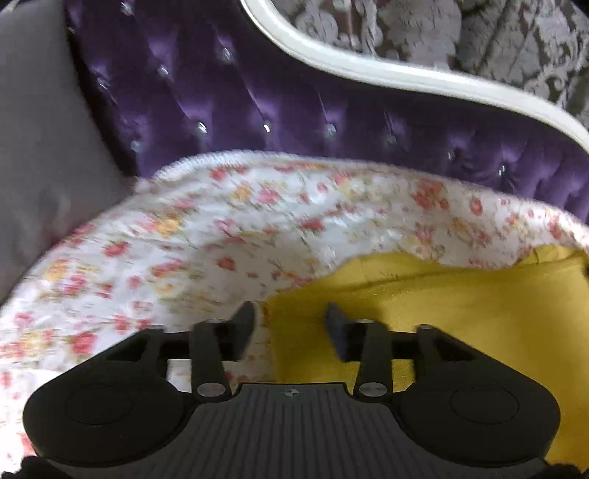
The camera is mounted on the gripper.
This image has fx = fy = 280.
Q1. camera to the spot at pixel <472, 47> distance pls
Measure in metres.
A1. about 0.286 metres

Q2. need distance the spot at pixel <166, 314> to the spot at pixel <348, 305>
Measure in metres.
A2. about 0.123 metres

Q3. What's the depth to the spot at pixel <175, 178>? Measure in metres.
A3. about 0.340 metres

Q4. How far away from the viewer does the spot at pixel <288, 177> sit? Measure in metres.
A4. about 0.315 metres

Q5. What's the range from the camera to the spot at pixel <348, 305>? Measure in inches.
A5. about 6.5 inches

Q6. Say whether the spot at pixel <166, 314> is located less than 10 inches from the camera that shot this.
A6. yes

